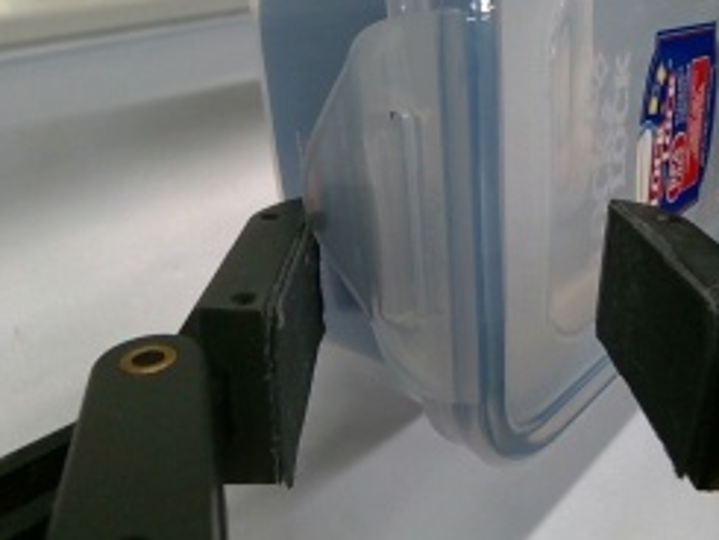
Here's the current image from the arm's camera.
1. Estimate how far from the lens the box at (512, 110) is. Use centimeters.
8.6 cm.
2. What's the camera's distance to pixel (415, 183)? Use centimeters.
8.9 cm.
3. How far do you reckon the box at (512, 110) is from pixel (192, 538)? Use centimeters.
6.5 cm.
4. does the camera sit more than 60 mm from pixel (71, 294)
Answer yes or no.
Yes.
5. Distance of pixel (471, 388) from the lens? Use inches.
3.9 in.
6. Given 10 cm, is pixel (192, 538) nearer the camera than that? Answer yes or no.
Yes.
